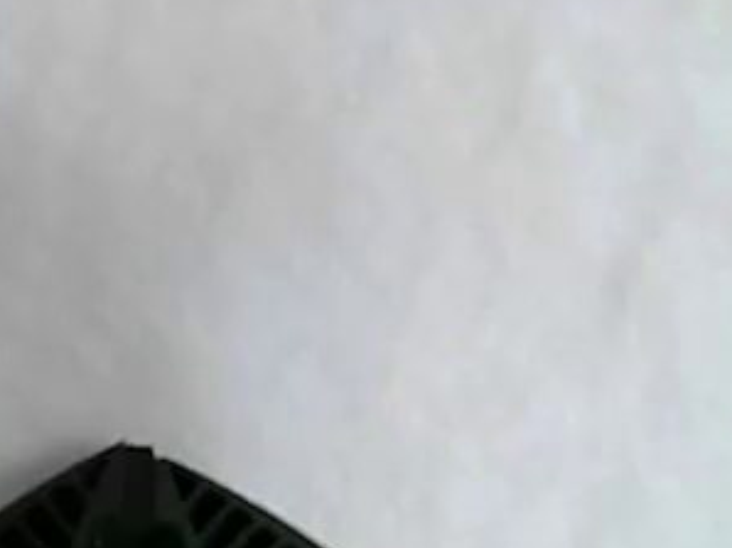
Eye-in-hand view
[INFO] the spot at pixel 79,332 depth: 12.2 centimeters
[INFO] straight-line distance the spot at pixel 109,202 to the spot at pixel 681,6: 6.5 centimeters
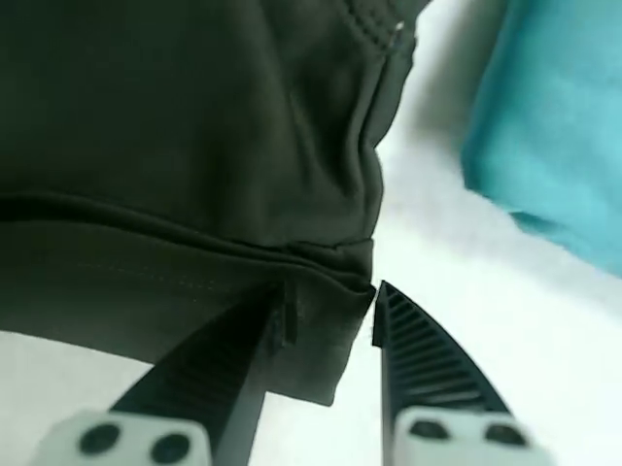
[INFO] the spot at pixel 72,16 depth: 10.4 centimeters
[INFO] straight-line distance the teal shirt seen at 553,147 to the spot at pixel 179,84: 8.8 centimeters
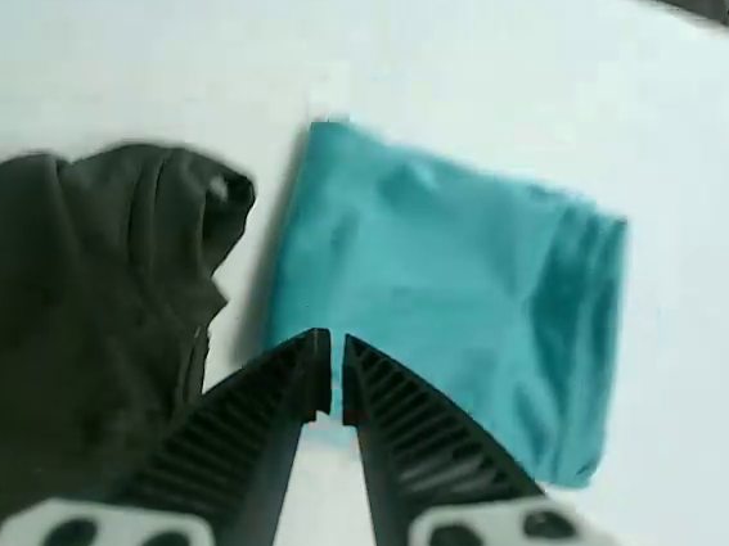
[INFO] the spot at pixel 80,357 depth: 21.9 centimeters
[INFO] straight-line distance the dark shirt seen at 68,317 to the teal shirt seen at 453,279: 16.0 centimeters
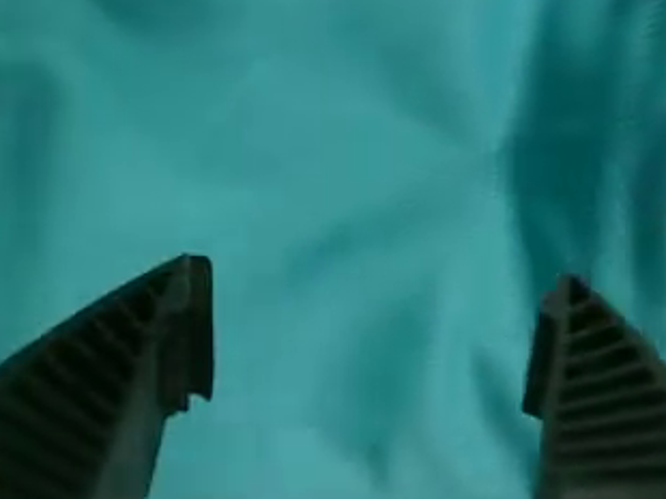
[INFO] the folded teal shirt seen at 291,67 depth: 20.0 centimeters
[INFO] straight-line distance the folded teal shirt seen at 291,67 to the spot at pixel 581,188: 6.6 centimeters
